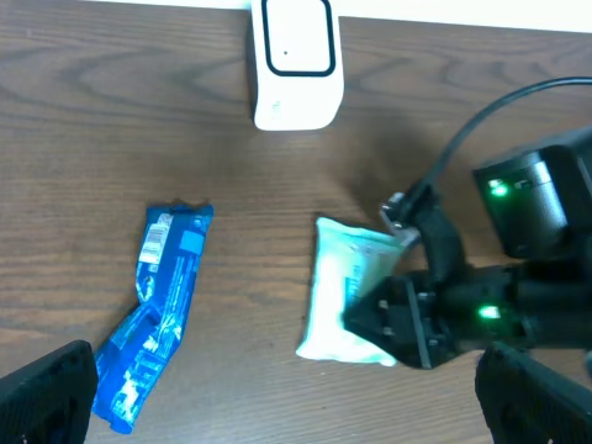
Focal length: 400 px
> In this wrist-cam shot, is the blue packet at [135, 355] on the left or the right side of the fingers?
Left
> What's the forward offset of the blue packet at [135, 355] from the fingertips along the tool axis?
15.8 cm
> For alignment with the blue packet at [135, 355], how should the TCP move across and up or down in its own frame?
11.4 cm to the left / 15.3 cm down
